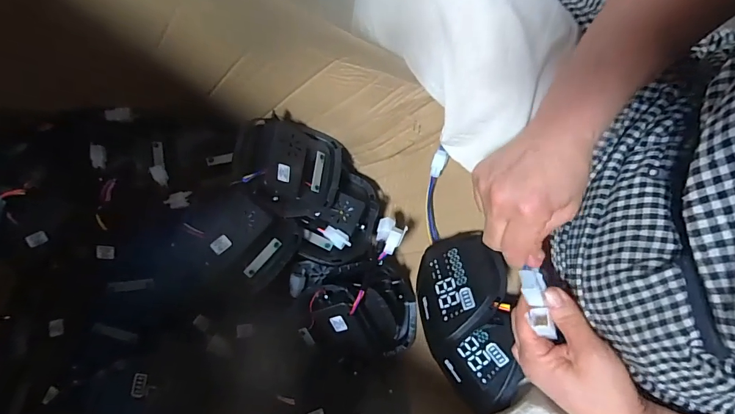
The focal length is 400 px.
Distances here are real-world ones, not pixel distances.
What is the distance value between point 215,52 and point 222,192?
16.3cm

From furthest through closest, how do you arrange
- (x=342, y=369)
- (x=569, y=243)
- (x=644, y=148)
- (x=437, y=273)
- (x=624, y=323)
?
(x=342, y=369) > (x=437, y=273) > (x=569, y=243) > (x=644, y=148) > (x=624, y=323)

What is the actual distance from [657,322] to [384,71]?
1.079 ft

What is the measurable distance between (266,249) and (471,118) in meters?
0.284

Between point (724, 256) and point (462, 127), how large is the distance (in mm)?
234

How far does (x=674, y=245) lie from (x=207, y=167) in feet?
1.613

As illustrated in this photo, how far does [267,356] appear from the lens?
0.482 m

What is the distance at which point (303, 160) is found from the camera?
511mm

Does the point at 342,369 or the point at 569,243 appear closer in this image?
the point at 569,243

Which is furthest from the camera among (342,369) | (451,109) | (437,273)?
(342,369)

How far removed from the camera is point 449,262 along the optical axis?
17.33 inches

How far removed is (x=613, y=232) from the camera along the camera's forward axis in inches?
12.02

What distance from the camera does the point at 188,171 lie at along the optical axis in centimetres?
51.2

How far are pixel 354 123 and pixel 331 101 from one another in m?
0.039

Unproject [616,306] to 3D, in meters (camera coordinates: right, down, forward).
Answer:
(0.184, 0.073, 0.292)

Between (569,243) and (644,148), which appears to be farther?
(569,243)

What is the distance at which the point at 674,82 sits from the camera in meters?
0.334

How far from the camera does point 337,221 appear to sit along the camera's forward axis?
517mm

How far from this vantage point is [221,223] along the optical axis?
0.487m

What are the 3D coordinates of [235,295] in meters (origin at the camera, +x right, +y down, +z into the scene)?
(-0.163, 0.109, 0.488)

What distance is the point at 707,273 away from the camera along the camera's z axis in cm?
23.0

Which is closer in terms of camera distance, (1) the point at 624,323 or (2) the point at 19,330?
(1) the point at 624,323

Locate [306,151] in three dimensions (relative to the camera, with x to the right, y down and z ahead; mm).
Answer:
(-80, -73, 520)
